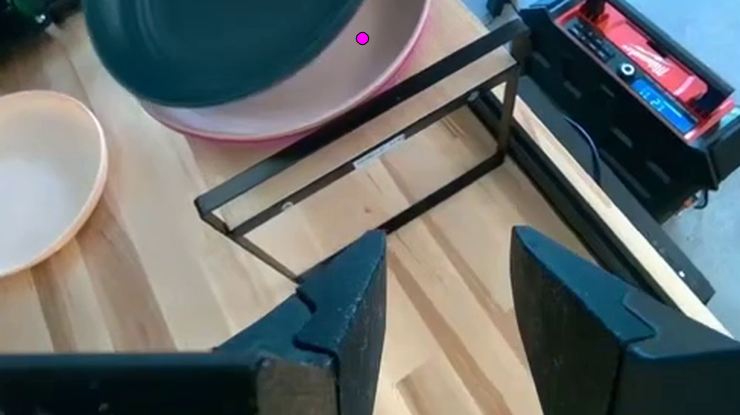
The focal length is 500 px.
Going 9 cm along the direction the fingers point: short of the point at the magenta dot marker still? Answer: yes
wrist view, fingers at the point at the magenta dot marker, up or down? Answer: up
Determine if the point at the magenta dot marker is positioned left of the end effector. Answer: yes
